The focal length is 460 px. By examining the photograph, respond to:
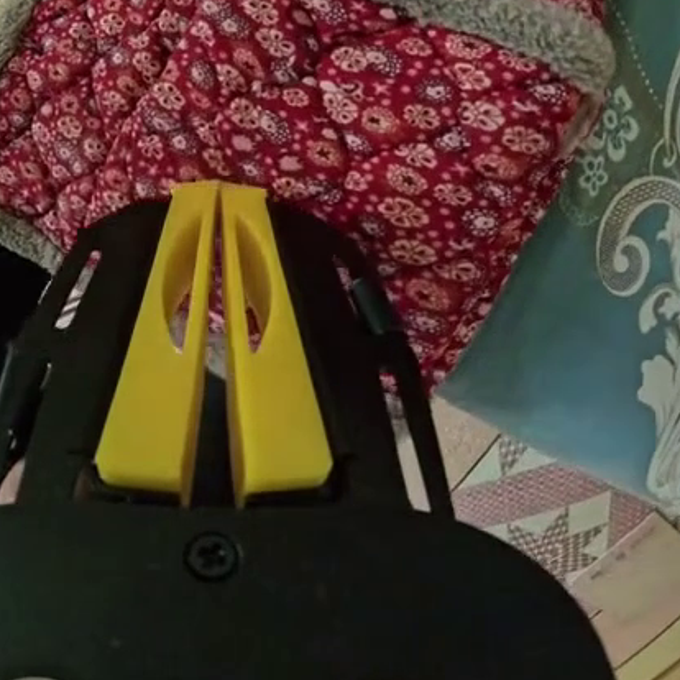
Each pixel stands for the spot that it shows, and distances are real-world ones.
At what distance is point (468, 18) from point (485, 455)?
0.833 meters

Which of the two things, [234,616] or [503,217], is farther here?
[503,217]

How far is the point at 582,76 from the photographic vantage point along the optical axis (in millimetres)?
151

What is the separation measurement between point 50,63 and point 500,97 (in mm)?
230

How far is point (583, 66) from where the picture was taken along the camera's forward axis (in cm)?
14.9

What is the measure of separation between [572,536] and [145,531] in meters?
1.110

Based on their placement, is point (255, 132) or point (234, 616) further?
point (255, 132)

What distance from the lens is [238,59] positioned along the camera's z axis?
0.548 ft

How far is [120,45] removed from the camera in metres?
0.179

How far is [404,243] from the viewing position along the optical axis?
0.606ft

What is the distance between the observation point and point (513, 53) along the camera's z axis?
0.491 feet

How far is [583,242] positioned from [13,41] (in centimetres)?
34.4

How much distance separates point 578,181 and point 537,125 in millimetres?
72

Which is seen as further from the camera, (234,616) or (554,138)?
(554,138)

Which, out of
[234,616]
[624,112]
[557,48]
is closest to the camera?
[234,616]

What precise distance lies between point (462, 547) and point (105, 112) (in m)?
0.230

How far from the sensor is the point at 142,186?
19.1 centimetres

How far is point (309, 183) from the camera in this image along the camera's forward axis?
0.183 m

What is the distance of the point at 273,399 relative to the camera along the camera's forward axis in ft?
0.249

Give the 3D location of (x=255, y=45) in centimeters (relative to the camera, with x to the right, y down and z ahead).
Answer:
(-3.1, -12.3, 16.5)

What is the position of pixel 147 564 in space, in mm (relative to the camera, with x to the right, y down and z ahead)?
(-21, 28, 50)

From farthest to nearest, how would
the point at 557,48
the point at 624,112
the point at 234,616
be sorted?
the point at 624,112, the point at 557,48, the point at 234,616

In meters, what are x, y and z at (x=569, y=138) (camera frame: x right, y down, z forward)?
(0.100, -0.075, 0.172)
